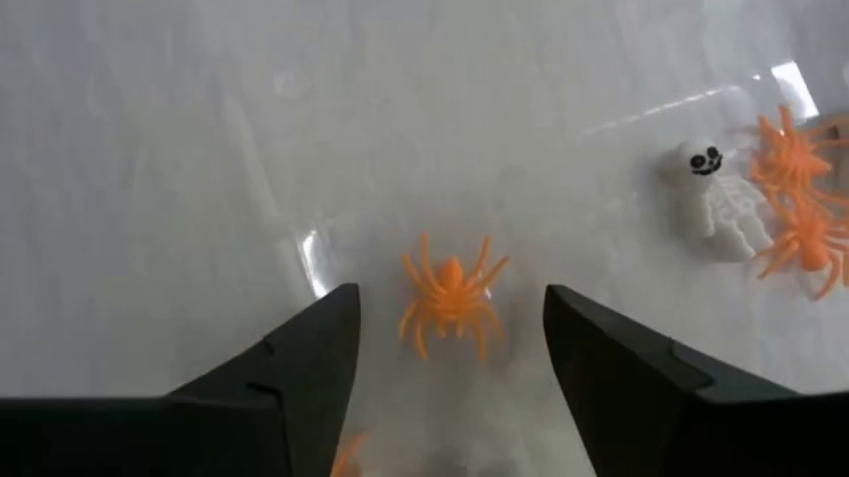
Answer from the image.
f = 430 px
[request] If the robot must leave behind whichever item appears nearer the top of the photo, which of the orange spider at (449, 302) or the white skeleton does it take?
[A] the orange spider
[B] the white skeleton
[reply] A
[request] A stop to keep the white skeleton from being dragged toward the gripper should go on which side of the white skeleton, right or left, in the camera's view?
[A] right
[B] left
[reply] B
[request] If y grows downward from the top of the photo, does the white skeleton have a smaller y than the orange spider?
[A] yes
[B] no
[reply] A
